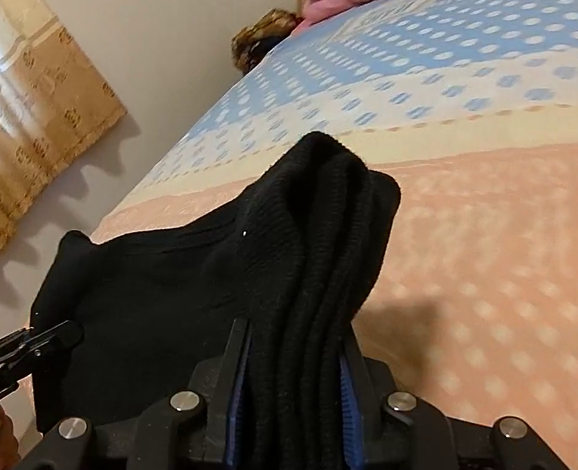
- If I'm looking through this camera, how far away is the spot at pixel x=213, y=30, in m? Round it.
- about 1.91 m
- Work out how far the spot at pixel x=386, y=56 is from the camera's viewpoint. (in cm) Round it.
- about 57 cm
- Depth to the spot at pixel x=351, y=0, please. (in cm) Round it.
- about 108 cm
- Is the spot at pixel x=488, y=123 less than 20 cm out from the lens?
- no
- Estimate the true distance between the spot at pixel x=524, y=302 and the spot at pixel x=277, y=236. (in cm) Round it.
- about 14 cm
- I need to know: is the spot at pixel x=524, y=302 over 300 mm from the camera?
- no
